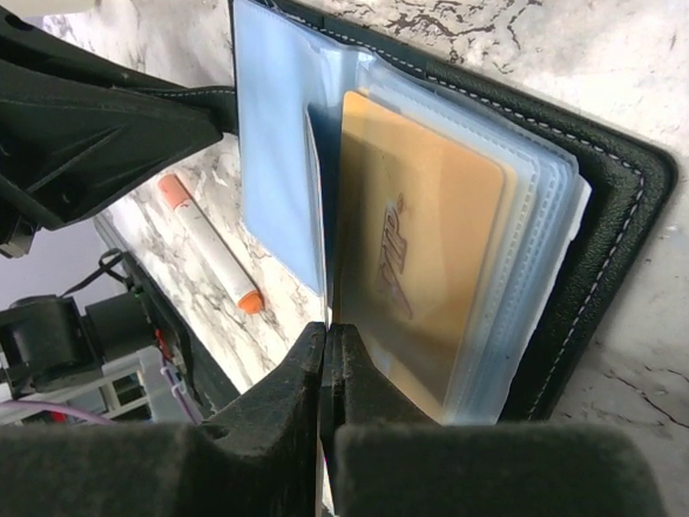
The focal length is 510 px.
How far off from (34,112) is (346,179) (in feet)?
0.409

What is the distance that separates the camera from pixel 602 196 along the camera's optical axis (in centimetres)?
9.2

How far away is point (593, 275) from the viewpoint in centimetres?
9.7

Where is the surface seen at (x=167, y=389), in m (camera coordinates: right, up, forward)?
(-0.216, -0.160, 0.622)

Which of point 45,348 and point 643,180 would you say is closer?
point 643,180

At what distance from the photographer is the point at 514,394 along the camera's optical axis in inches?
4.81

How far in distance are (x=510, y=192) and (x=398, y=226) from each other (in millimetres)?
37

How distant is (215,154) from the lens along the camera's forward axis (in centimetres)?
26.0

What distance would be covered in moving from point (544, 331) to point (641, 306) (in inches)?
0.82

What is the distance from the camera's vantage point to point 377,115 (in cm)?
12.7

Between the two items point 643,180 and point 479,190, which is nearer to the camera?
point 643,180

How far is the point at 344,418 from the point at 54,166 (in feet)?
0.600

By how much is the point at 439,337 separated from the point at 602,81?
7.0 cm

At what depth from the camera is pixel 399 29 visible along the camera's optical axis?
0.126 m

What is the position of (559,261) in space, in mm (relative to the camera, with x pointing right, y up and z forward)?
(42, -1, 99)

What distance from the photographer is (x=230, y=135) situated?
0.235m

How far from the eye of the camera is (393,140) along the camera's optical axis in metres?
0.124

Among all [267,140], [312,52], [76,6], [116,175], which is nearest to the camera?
[312,52]

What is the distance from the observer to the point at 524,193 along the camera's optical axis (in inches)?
3.84

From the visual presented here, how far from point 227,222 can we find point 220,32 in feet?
0.330

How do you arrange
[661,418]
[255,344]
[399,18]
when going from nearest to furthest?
[661,418]
[399,18]
[255,344]

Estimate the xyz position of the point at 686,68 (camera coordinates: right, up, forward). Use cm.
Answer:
(5.3, 2.9, 7.7)

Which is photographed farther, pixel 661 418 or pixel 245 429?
pixel 661 418
